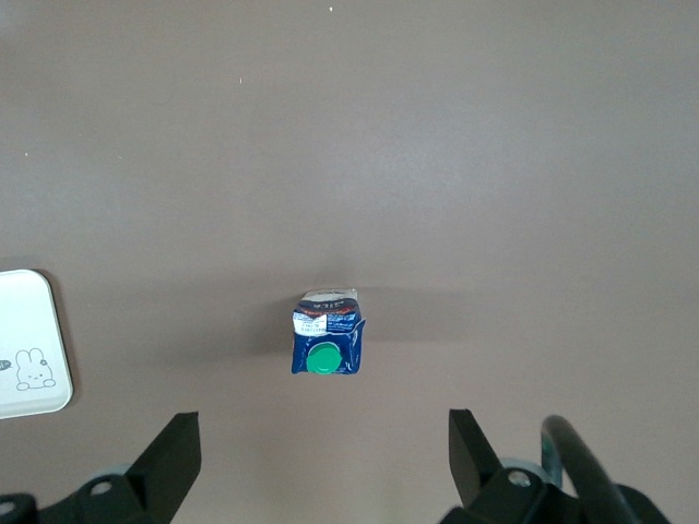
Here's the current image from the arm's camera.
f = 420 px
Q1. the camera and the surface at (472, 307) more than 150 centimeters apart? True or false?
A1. false

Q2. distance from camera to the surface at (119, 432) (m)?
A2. 0.655 meters.

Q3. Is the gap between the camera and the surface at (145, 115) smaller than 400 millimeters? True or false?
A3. false

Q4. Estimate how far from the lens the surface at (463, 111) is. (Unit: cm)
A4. It's about 58.4 centimeters away.

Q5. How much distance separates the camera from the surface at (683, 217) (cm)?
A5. That's 60.2 centimeters.

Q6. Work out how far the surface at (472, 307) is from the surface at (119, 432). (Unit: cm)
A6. roughly 57.7 centimeters

